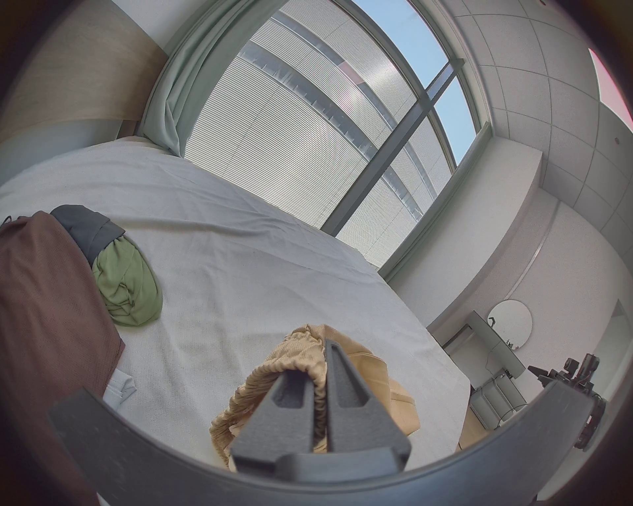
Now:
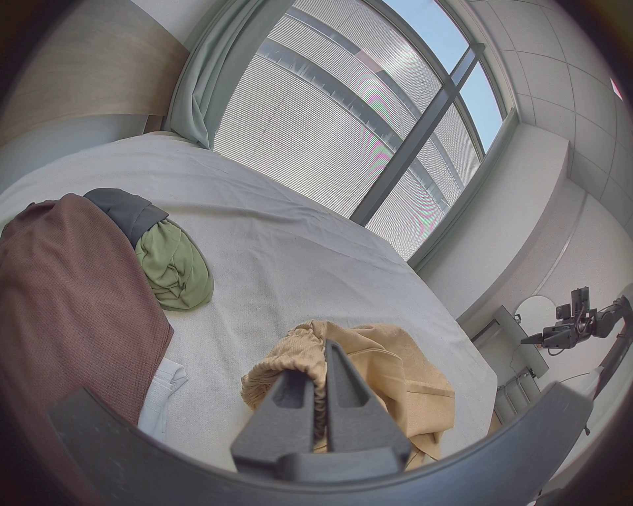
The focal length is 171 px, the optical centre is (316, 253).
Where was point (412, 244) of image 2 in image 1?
[384, 253]
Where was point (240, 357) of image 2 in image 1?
[184, 372]
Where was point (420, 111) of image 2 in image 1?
[397, 122]
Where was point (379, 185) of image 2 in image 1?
[350, 196]
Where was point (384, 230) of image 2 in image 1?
[357, 239]
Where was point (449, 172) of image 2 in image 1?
[423, 182]
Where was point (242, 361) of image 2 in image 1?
[186, 376]
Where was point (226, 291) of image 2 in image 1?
[174, 308]
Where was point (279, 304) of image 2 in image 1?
[226, 321]
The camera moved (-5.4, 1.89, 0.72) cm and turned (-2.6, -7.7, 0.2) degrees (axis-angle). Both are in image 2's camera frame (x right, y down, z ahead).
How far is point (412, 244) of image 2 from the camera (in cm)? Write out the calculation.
Match in image 1: (384, 253)
Lens distortion: too large to triangulate
Estimated depth ≈ 184.3 cm
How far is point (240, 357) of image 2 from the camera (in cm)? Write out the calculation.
Match in image 1: (184, 372)
Lens distortion: too large to triangulate
Estimated depth ≈ 17.4 cm
